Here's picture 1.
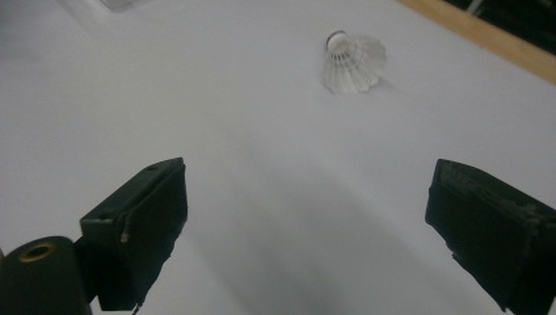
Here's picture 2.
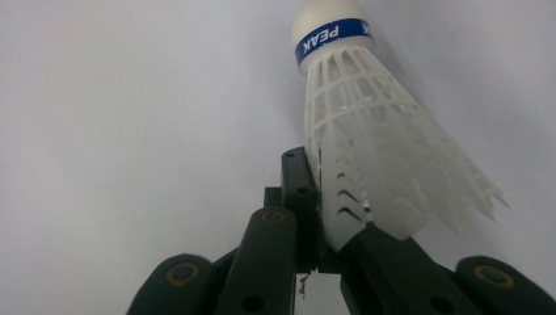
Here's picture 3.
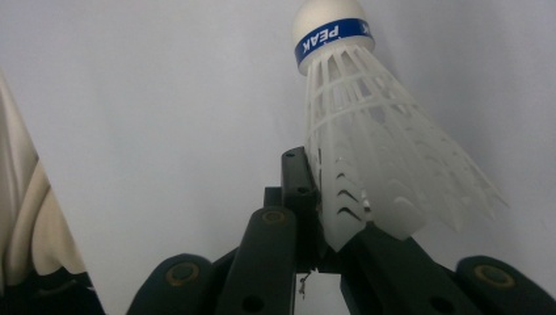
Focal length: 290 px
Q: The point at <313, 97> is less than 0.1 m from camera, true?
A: yes
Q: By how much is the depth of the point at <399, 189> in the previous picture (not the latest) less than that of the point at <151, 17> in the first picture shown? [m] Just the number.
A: 0.282
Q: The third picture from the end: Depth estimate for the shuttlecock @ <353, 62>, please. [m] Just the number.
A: 0.327
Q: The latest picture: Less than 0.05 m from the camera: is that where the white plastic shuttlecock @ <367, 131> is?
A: no
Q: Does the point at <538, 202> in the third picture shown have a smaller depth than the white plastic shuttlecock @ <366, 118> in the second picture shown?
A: no
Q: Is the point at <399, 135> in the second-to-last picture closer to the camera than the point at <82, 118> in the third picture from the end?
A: yes
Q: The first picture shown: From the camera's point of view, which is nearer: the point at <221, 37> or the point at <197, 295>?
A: point at <197, 295>
